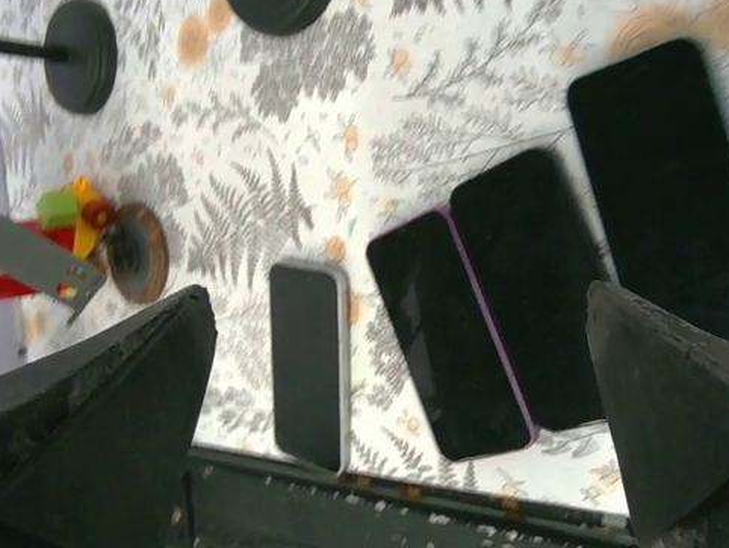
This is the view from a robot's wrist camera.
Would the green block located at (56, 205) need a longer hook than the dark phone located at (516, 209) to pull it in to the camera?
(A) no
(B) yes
B
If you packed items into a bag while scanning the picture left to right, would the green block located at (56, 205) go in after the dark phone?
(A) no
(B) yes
A
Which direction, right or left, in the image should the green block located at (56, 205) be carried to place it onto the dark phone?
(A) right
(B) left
A
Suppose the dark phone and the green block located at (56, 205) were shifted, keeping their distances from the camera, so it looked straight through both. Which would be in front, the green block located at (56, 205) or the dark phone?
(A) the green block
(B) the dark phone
B
